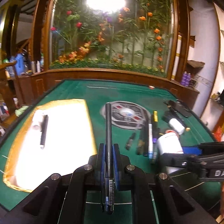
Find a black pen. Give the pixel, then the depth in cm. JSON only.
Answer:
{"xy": [108, 130], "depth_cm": 13.0}

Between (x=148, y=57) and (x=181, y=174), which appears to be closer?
(x=181, y=174)

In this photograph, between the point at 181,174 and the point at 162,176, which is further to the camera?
the point at 181,174

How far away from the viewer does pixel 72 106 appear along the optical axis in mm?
333

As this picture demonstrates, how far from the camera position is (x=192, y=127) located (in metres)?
0.359

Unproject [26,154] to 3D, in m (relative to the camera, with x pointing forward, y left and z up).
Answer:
(0.174, 0.200, -0.097)

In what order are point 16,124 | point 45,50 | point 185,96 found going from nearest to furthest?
point 16,124 < point 45,50 < point 185,96

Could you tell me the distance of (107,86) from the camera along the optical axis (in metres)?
0.641

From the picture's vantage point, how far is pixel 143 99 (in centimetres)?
52.8

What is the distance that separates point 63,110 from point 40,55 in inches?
59.65

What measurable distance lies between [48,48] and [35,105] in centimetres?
124.6

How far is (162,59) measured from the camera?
1297 millimetres

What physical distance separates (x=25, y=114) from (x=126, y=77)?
4.093 ft

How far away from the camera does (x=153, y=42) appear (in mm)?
1169

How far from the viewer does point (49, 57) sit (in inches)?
45.92

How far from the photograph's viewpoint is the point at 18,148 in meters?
0.165

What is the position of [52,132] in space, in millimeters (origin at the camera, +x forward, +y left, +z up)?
(258, 165, -55)

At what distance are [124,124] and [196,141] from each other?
28.5 centimetres
